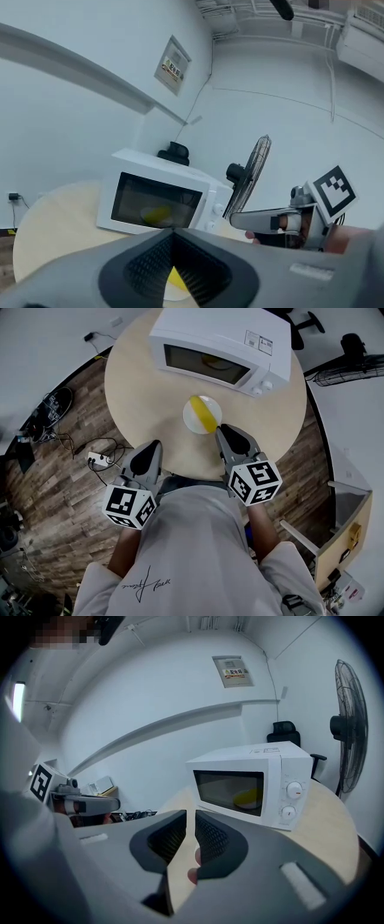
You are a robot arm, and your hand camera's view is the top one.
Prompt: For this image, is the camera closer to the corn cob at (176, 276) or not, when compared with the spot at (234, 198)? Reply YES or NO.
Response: YES

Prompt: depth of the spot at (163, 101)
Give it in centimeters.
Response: Roughly 137.7 cm from the viewpoint.

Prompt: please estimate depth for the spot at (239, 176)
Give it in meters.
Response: The depth is 1.121 m.

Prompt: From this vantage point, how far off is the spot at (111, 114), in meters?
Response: The depth is 1.044 m.

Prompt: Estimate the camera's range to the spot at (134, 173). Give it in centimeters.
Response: The spot at (134, 173) sits about 34.2 cm away.

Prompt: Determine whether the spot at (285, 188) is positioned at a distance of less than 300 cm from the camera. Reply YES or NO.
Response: YES

